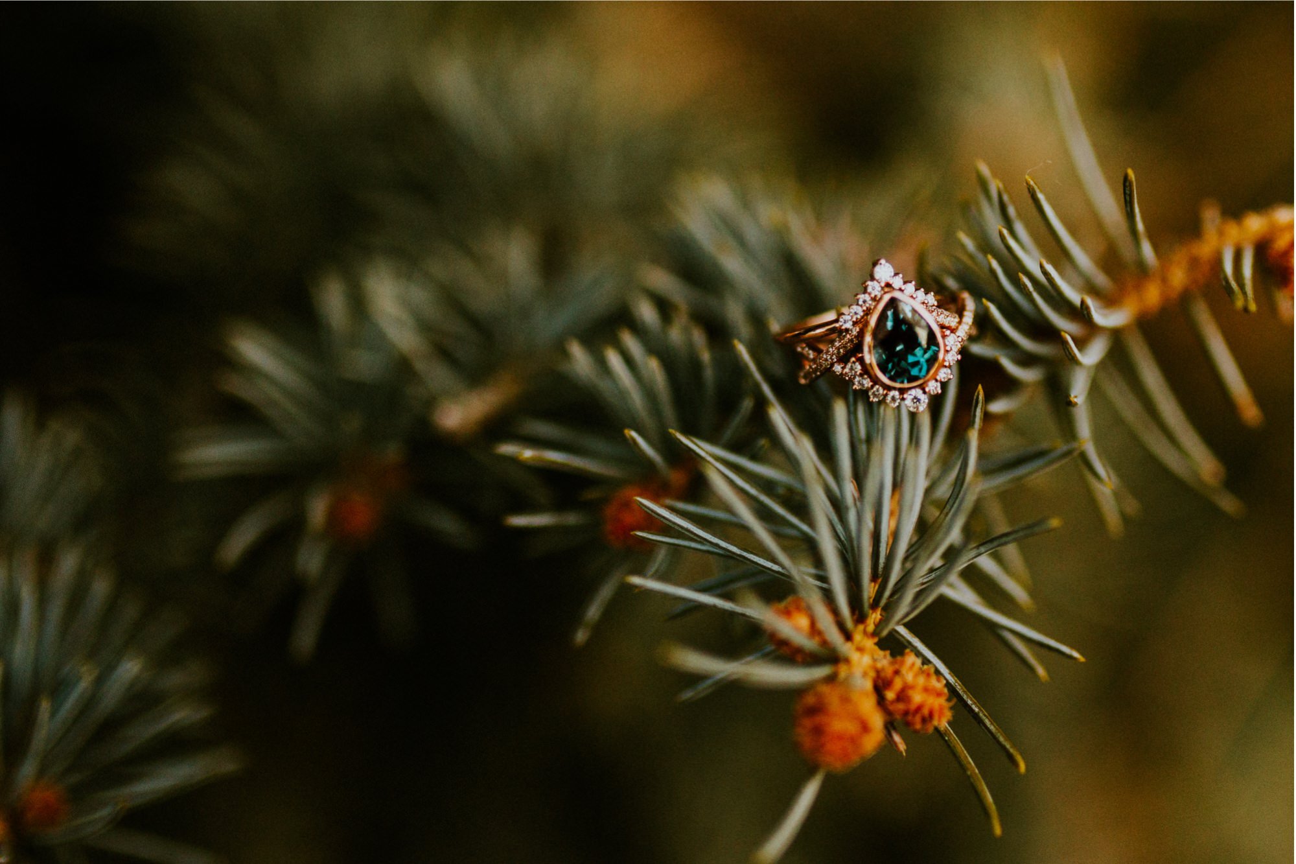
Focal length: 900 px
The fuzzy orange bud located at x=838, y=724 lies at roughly 7.5 centimetres from the camera.
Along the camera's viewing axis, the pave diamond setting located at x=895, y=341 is 9.5 centimetres out.
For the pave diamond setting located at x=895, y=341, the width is 1.8 centimetres.
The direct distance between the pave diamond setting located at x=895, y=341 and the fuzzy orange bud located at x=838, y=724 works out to 4.1 centimetres.
